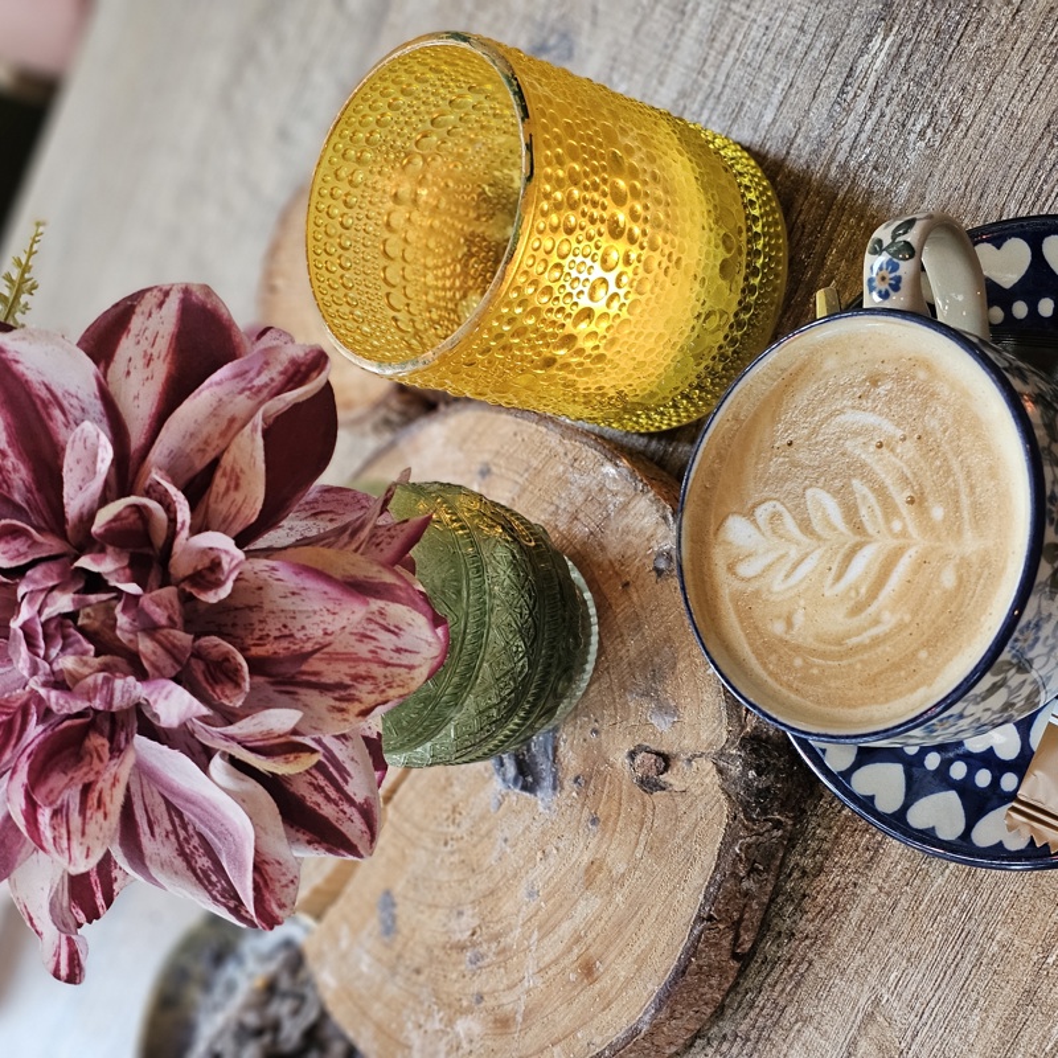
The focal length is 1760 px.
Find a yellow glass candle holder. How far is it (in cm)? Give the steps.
Location: (541, 240)
Edge pixels: (319, 164), (775, 319)
Apparent size = √((775 − 319)² + (319 − 164)²) = 482 px
Actual size ≈ 9.3 cm
Distance = focal length × actual size ÷ apparent size = 1760 × 9.3 ÷ 482 = 34.0 cm
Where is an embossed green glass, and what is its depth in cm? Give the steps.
Location: (491, 631)
Edge pixels: (486, 758), (496, 504)
Apparent size = √((496 − 486)² + (758 − 504)²) = 254 px
Actual size ≈ 4.9 cm
Distance = focal length × actual size ÷ apparent size = 1760 × 4.9 ÷ 254 = 34.0 cm
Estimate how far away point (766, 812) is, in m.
0.334
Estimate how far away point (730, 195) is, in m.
0.344
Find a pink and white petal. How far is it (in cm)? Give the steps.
Location: (229, 407)
Edge pixels: (134, 484), (316, 347)
Apparent size = √((316 − 134)² + (484 − 347)²) = 228 px
Actual size ≈ 3.8 cm
Distance = focal length × actual size ÷ apparent size = 1760 × 3.8 ÷ 228 = 29.3 cm
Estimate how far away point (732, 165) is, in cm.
35.2
